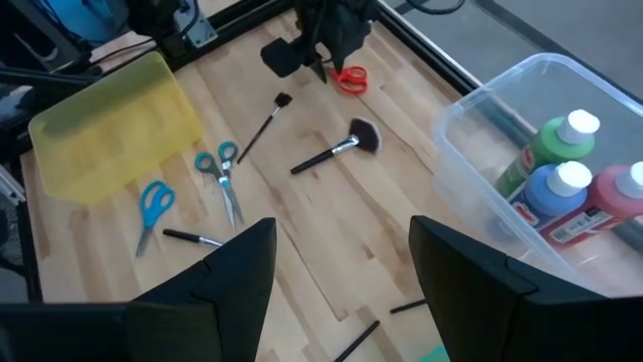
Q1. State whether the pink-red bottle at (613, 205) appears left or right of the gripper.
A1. To center on the pink-red bottle at (613, 205), the arm must translate right.

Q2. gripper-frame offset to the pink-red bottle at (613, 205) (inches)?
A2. In the end effector's own frame, reaching the pink-red bottle at (613, 205) takes a move of 10.5 in to the right, 2.9 in down and 7.1 in forward.

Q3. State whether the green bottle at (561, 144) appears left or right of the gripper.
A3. To center on the green bottle at (561, 144), the arm must translate right.

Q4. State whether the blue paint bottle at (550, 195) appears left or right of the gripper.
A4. To center on the blue paint bottle at (550, 195), the arm must translate right.

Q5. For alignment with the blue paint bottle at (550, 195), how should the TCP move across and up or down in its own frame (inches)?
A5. In the gripper's own frame, pointing the fingers straight at the blue paint bottle at (550, 195) calls for a shift of 8.2 in to the right and 2.6 in down.

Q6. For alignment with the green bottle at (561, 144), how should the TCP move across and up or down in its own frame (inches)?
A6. The sideways and vertical offset from the gripper's axis to the green bottle at (561, 144) is 9.3 in to the right and 1.0 in down.

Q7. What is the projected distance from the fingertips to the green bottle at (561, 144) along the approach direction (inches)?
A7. Moving straight along its axis, the tool tip reaches the level of the green bottle at (561, 144) after 8.9 in.

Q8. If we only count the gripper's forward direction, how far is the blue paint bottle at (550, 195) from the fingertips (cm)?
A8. The fingertips would come level with the blue paint bottle at (550, 195) after a forward move of 18.8 cm.

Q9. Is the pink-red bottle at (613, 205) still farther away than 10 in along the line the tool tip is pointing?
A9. No

